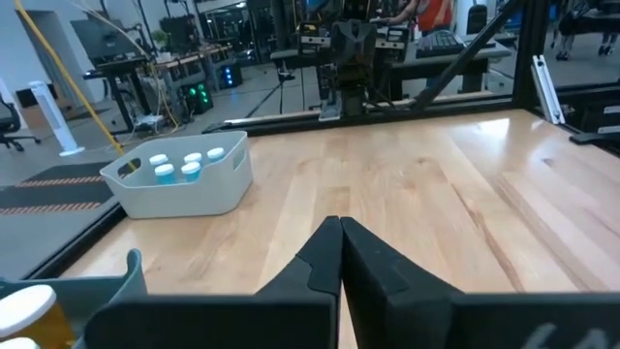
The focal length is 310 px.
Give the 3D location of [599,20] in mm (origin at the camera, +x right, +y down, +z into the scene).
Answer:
(703, -386, 766)

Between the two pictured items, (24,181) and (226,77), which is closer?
(24,181)

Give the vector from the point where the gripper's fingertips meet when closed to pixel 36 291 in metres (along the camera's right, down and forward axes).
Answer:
(-0.227, 0.070, 0.135)

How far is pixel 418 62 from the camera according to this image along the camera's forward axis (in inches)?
39.18

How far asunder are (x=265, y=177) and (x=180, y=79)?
4.059 meters

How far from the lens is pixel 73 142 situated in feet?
12.373

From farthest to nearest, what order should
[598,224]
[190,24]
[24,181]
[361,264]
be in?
[190,24], [24,181], [598,224], [361,264]

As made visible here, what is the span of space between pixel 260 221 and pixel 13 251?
2495 millimetres

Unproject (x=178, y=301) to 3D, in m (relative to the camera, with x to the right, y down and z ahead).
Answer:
(-0.015, 0.014, 0.035)

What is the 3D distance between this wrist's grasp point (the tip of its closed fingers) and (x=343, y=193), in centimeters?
34.5

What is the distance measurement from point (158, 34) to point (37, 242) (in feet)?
10.013

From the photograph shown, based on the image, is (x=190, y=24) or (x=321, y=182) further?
(x=190, y=24)

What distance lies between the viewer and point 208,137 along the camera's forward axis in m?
0.530

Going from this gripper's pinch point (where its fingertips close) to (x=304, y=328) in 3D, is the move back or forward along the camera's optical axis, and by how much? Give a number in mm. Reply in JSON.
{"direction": "back", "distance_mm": 74}

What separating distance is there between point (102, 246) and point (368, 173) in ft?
1.288

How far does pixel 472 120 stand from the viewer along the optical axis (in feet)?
2.105

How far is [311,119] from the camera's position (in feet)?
2.499

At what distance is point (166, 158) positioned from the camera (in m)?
0.516

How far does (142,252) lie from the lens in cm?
39.2

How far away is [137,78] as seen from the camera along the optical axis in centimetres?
365.9

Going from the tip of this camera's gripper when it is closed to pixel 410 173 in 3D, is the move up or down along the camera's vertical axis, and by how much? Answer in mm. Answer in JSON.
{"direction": "up", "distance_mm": 27}

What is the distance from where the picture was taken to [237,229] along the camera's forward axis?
1.341 feet

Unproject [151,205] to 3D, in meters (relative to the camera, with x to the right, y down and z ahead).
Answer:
(-0.231, 0.039, 0.447)

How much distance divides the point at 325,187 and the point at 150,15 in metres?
4.621

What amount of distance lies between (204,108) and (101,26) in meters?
1.390

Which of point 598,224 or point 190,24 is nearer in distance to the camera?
point 598,224

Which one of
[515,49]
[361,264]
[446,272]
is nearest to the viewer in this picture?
[361,264]
